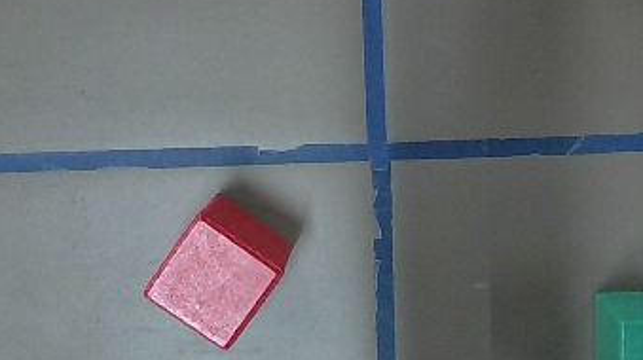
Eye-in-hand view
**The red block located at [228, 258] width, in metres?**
~0.049 m.

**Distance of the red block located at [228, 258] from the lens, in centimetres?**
~41.0 cm.

